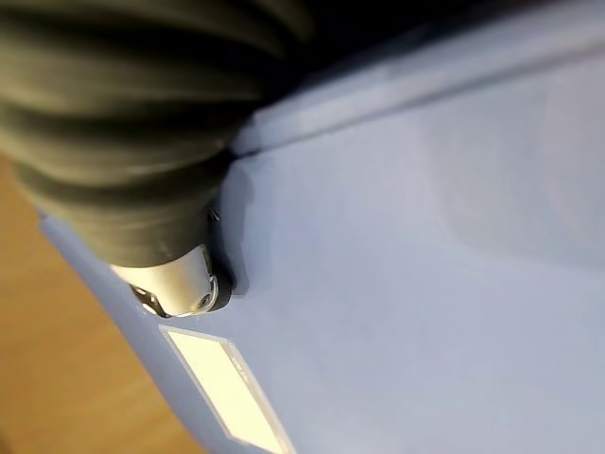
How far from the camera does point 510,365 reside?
7.3cm

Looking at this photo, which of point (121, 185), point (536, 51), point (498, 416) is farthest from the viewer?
point (498, 416)

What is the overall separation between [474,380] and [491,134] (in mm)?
66

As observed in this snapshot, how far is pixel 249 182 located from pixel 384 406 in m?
0.09

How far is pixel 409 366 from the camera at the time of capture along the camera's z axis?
9.1 centimetres

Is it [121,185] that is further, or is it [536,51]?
[121,185]

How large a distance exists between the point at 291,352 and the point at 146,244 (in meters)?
0.07

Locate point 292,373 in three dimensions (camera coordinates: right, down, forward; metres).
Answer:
(0.002, 0.056, 0.126)

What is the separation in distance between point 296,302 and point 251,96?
0.216 feet

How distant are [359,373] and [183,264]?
7.1 centimetres

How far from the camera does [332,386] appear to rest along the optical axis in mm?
118

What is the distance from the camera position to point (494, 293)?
2.60 inches

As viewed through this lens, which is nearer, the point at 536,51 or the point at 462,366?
the point at 536,51

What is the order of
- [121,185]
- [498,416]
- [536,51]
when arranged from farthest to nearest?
1. [498,416]
2. [121,185]
3. [536,51]

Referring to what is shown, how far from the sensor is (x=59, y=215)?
7.2cm

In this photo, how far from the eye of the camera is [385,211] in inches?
2.61

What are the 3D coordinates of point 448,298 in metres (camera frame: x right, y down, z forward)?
(0.039, 0.014, 0.072)

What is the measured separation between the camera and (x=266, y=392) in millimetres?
148

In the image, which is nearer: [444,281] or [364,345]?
[444,281]

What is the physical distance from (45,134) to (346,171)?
5.8 centimetres

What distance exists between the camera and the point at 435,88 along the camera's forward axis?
0.167ft

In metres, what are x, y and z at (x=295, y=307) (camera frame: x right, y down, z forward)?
(0.003, 0.023, 0.104)

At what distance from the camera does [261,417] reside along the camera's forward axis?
6.61 inches
